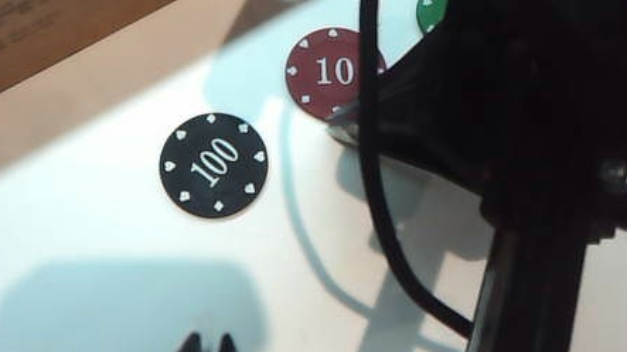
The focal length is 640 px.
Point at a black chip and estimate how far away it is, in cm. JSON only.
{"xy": [215, 154], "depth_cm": 22.7}
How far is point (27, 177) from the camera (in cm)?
22.4
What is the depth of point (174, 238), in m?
0.22
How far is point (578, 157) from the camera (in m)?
0.13
